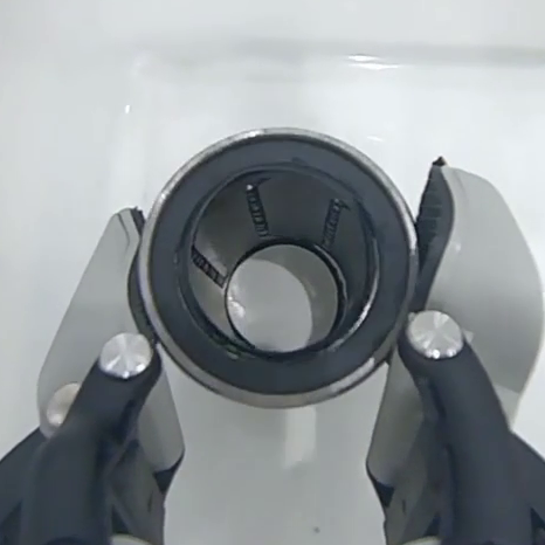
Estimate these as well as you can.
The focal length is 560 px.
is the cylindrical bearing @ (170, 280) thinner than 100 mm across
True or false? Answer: true
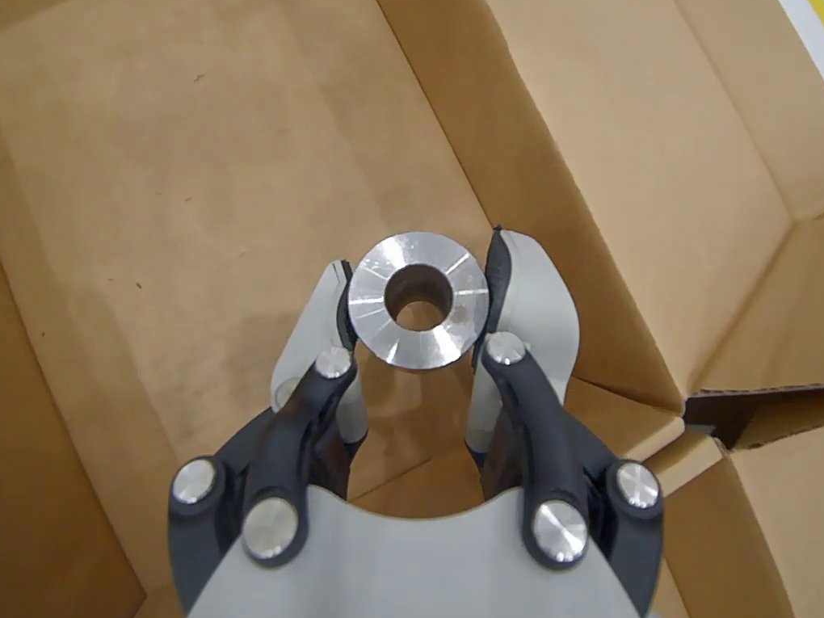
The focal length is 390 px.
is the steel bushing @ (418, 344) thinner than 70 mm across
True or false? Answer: true
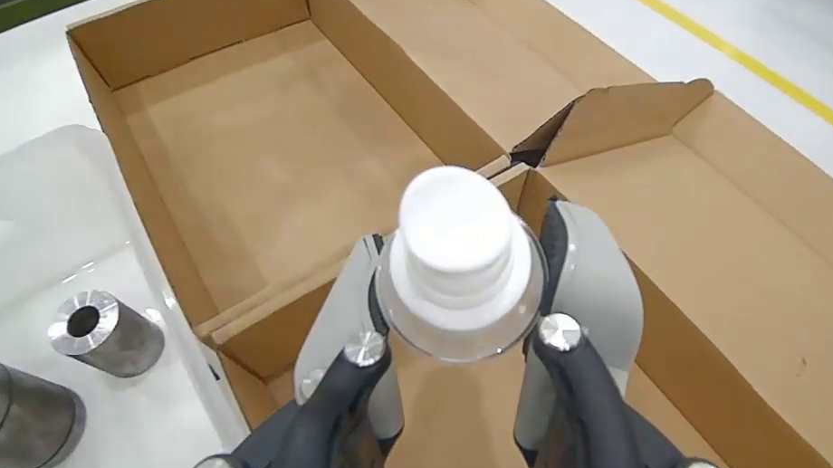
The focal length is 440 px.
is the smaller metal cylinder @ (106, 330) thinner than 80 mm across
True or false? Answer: true
